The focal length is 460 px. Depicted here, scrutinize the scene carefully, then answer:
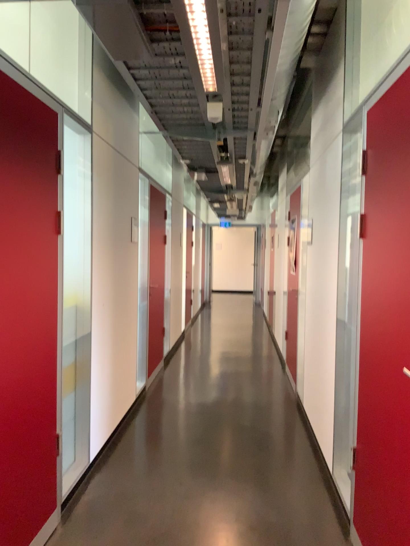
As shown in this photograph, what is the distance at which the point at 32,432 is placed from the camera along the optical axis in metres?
2.11

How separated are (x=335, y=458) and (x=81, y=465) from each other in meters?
1.46

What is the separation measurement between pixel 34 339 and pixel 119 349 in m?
1.56

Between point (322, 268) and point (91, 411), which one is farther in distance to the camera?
point (322, 268)

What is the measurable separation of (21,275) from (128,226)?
187cm

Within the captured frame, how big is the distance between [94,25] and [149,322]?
3.31 m

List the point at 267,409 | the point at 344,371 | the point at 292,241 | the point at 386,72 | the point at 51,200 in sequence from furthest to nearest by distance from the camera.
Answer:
the point at 292,241, the point at 267,409, the point at 344,371, the point at 51,200, the point at 386,72

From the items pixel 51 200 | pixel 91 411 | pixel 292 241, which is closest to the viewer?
pixel 51 200

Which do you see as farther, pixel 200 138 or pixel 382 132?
pixel 200 138

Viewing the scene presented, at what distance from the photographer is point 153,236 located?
4750 millimetres

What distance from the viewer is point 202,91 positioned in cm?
248

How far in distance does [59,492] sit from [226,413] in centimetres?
203

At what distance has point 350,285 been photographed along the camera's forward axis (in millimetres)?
2418

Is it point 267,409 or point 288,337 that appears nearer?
point 267,409

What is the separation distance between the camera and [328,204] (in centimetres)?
316

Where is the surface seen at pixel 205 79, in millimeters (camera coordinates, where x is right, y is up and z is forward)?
(-4, 920, 2186)

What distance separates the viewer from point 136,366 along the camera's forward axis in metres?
4.31

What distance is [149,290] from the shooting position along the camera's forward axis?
465cm

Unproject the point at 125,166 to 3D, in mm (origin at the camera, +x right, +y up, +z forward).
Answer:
(-643, 847, 3686)

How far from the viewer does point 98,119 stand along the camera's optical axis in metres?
2.66

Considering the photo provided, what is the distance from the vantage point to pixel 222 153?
4320mm

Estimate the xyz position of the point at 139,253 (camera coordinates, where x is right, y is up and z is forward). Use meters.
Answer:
(-0.63, 0.17, 4.31)

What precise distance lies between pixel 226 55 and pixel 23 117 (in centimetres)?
95
